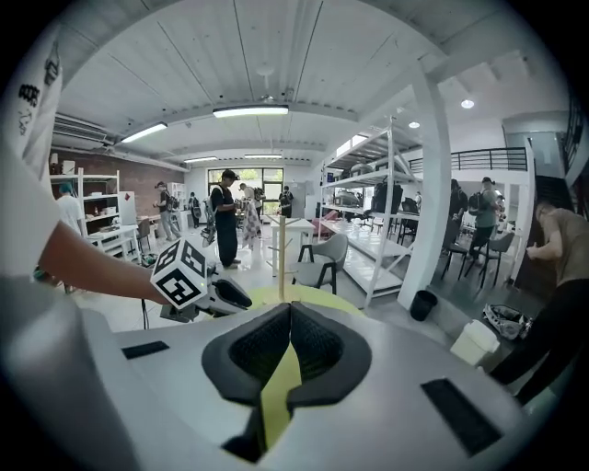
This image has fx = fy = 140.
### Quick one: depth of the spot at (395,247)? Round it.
1.5 meters or so.

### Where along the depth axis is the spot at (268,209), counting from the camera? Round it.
4.8 meters, roughly.

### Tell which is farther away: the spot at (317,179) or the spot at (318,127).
I'd go with the spot at (317,179).

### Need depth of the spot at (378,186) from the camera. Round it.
It's roughly 1.2 meters from the lens.

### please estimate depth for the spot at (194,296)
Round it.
Its depth is about 0.2 meters.

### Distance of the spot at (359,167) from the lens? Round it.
That's 1.8 meters.

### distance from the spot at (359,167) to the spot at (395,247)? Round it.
Roughly 1.2 meters.

